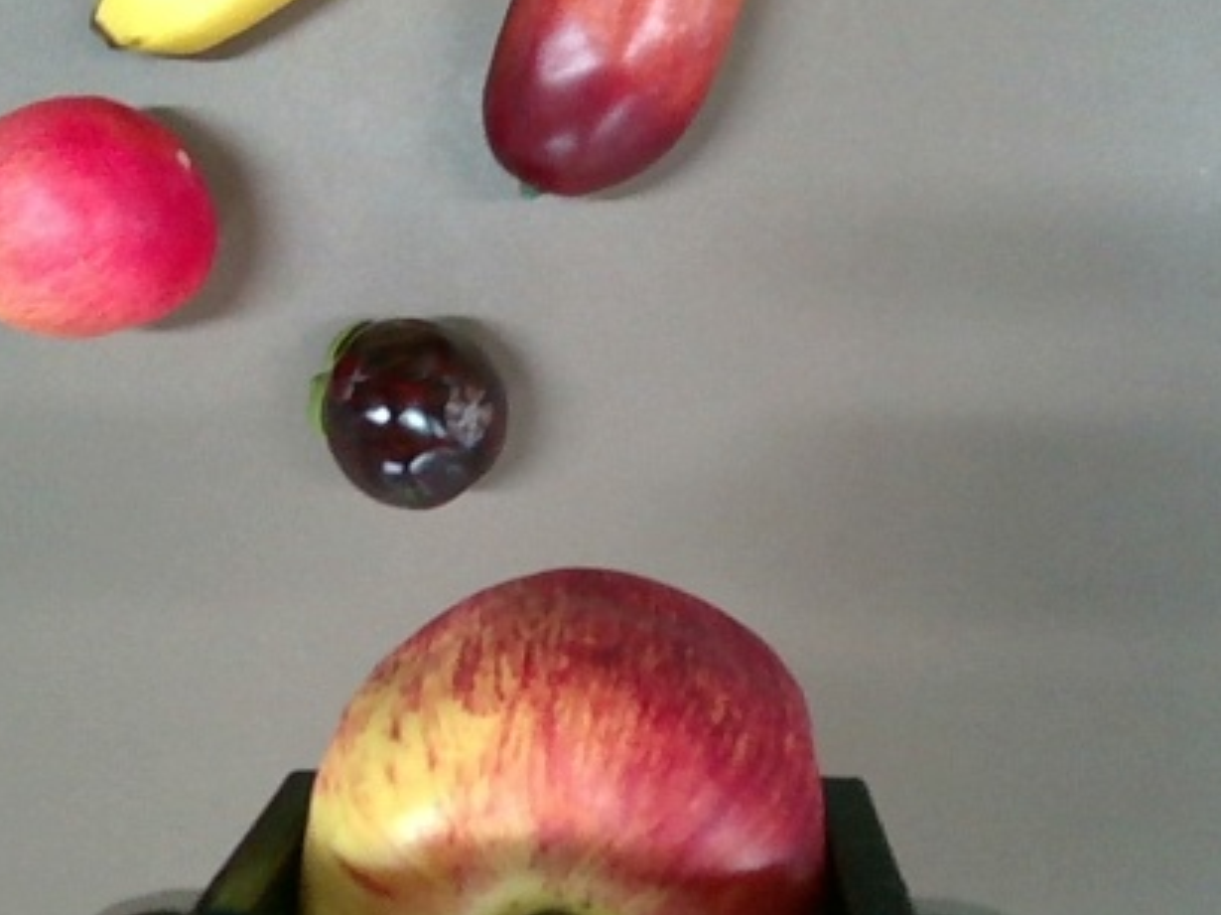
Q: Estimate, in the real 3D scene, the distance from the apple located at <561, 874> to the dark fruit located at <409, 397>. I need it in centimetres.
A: 24.4 cm
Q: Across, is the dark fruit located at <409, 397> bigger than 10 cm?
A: no
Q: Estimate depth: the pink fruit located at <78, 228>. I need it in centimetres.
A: 33.8 cm
